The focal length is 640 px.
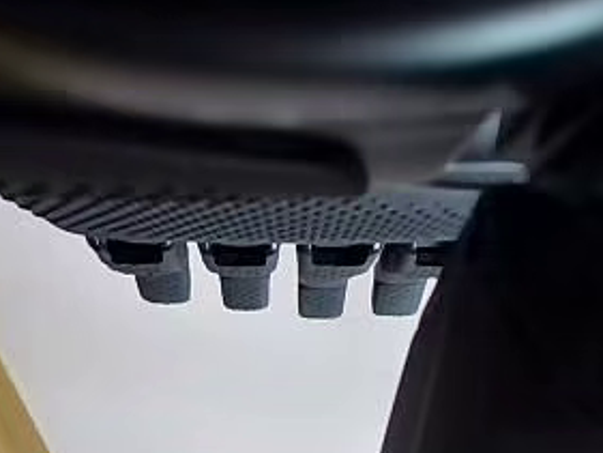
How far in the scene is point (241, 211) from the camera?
0.244 ft

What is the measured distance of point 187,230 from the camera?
84 millimetres

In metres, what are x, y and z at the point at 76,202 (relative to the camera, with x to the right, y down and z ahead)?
(-0.026, -0.002, 0.074)

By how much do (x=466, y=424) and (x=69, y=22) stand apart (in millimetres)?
46

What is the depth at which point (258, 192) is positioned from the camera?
0.224 ft

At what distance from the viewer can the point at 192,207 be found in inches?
2.93

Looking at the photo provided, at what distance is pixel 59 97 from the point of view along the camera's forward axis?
56 millimetres

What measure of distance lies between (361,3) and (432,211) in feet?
0.094

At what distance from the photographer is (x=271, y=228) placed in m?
0.081

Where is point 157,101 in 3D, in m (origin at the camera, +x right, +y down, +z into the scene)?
(-0.012, -0.010, 0.056)

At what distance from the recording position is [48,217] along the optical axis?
79 mm

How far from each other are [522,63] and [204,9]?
0.91 inches

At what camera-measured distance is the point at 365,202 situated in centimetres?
7.0

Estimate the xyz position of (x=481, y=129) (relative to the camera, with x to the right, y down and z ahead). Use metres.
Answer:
(0.015, -0.008, 0.057)

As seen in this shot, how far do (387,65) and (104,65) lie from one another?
0.022 metres

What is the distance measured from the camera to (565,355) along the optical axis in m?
0.051
